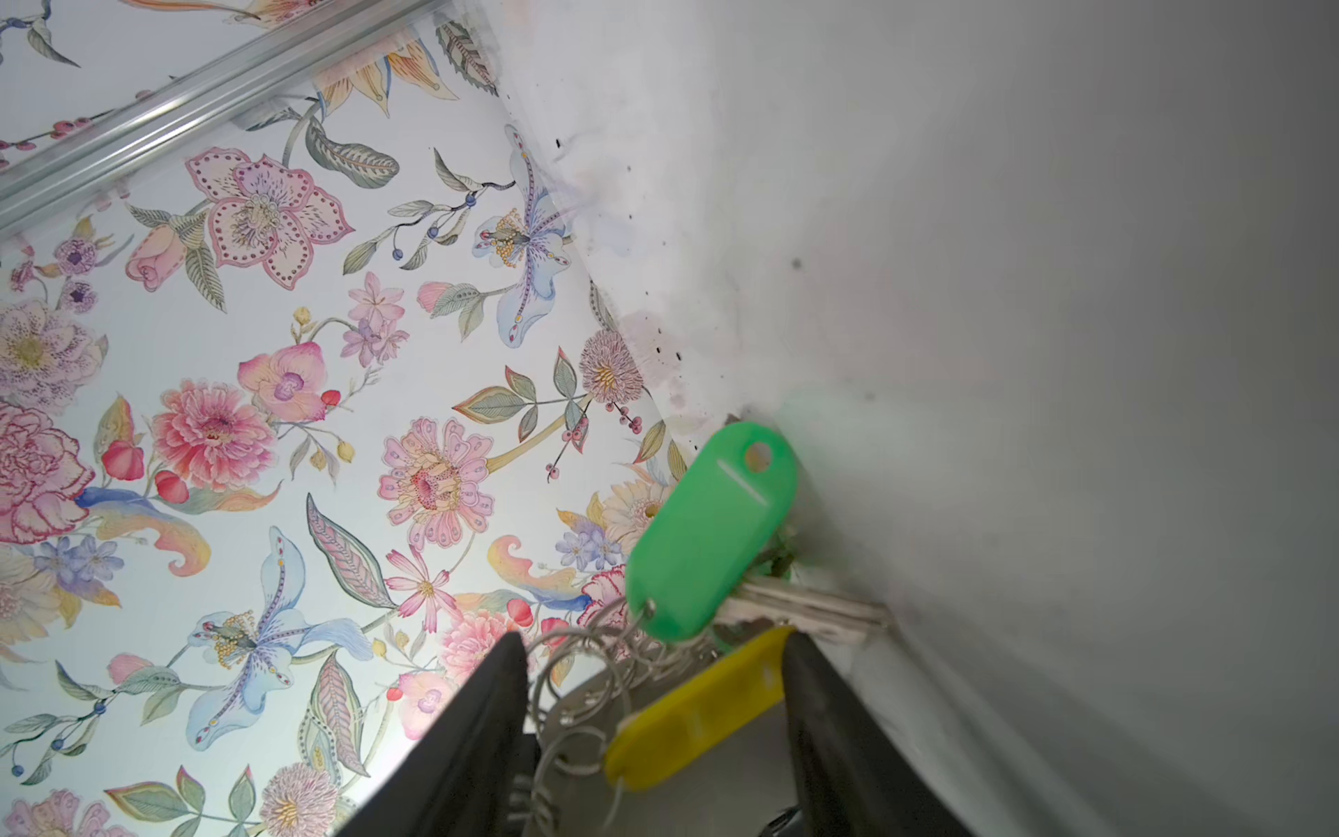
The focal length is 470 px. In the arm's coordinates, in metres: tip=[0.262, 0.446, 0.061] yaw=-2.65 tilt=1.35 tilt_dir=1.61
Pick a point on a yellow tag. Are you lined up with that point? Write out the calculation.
Yellow tag: at (696, 713)
Where the gripper would land, going straight down: (707, 628)
Offset right in the image ≈ 0.012 m (as if seen from straight overhead; perspective puts the point's pixel left of the landing spot)
Offset up in the image ≈ 0.001 m
Image right, in the arm's axes = (cos(yaw), sin(yaw)) = (cos(-2.65), sin(-2.65)) = (-0.882, -0.472)
Image up, in the arm's axes = (-sin(yaw), cos(yaw)) = (0.472, -0.882)
Move = offset right · image right + offset up · image up = 0.012 · (-0.882, -0.472) + 0.001 · (0.472, -0.882) = (-0.010, -0.007) m
Goal = tip + move = (0.262, 0.446) + (-0.010, -0.007) = (0.252, 0.439) m
Distance to move = √((-0.010)² + (-0.007)²) = 0.012 m
Lined up (within 0.02 m)? 0.012 < 0.02, so yes
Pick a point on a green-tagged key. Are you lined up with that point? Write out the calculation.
Green-tagged key: at (706, 536)
Where the gripper would land, going straight down: (707, 628)
Offset right in the image ≈ -0.015 m
Offset up in the image ≈ -0.001 m
Image right, in the arm's axes = (cos(yaw), sin(yaw)) = (cos(-2.65), sin(-2.65)) = (-0.882, -0.472)
Image up, in the arm's axes = (-sin(yaw), cos(yaw)) = (0.472, -0.882)
Move = offset right · image right + offset up · image up = -0.015 · (-0.882, -0.472) + (-0.001) · (0.472, -0.882) = (0.013, 0.008) m
Goal = tip + move = (0.262, 0.446) + (0.013, 0.008) = (0.275, 0.454) m
Distance to move = √(0.013² + 0.008²) = 0.015 m
Lined up (within 0.02 m)? 0.015 < 0.02, so yes
